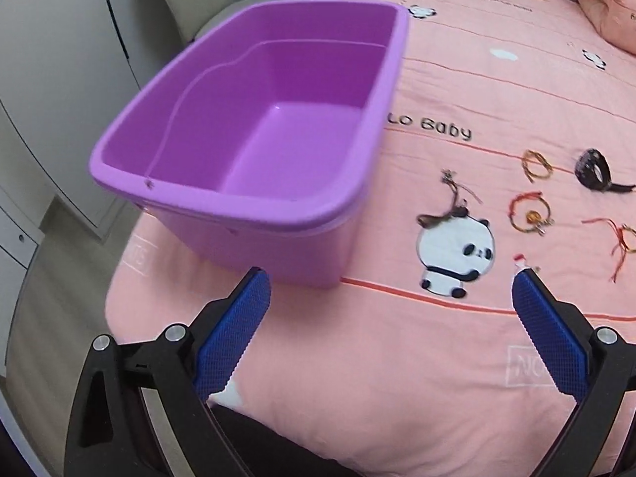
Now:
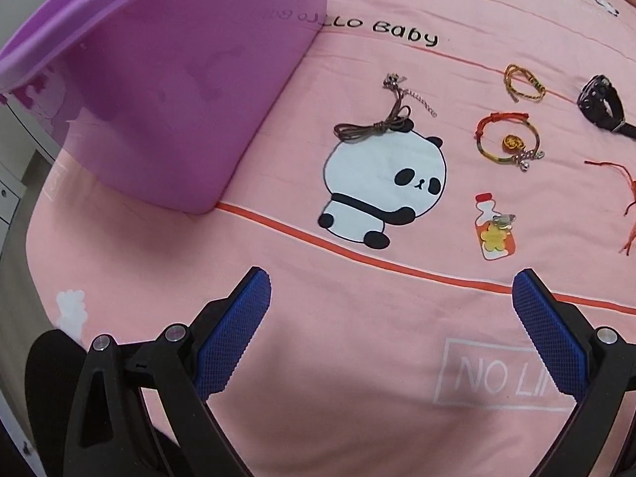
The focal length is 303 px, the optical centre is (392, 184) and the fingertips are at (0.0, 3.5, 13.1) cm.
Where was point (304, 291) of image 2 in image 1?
[421, 330]
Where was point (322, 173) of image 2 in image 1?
[416, 252]
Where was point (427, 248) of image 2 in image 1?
[489, 294]
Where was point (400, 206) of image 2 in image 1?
[469, 269]
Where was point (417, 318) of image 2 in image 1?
[490, 336]
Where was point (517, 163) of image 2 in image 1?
[537, 231]
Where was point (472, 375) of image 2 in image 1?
[525, 366]
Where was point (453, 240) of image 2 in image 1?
[504, 287]
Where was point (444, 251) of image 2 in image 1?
[499, 294]
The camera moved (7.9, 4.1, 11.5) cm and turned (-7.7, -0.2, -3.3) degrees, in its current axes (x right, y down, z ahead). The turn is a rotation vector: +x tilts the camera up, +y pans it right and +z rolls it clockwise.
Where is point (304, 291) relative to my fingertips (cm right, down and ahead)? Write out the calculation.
Match in image 1: (421, 330)
Lens distortion: too large to triangulate
Depth ~ 18.1 cm
Right of the camera ~ -5.7 cm
Down from the camera ~ 6.9 cm
From the fingertips = (right, down, depth) - fingertips = (-5.7, 6.9, 18.1) - (0.0, 3.5, 13.1) = (-5.7, 3.4, 5.0) cm
Would closing now pinch that exact spot? no
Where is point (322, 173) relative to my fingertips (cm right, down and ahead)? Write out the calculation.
Match in image 1: (416, 252)
Lens distortion: small
With the camera's turn undone = (416, 252) rotated by (7.7, 0.2, 3.3) degrees = (414, 212)
Disparity in x = 414 - 322 = 92 px
Pixels from centre = 414 - 392 = 22 px
Depth = (focal length * move right - pixels from centre * move ahead) / disparity = (303 * 7.9 - 22 * 11.5) / 92 = (2393.7 - 253) / 92 = 2140.7 / 92 = 23.3 cm
Right of the camera = (x - centre x) * depth / focal length = (322 - 392) * 23.3 / 303 = -5.4 cm
Down from the camera = (y - centre y) * depth / focal length = (173 - 184) * 23.3 / 303 = -0.8 cm
From the fingertips = (right, down, depth) - fingertips = (-5.4, -0.8, 23.3) - (0.0, 3.5, 13.1) = (-5.4, -4.3, 10.2) cm
Would closing now pinch that exact spot? no
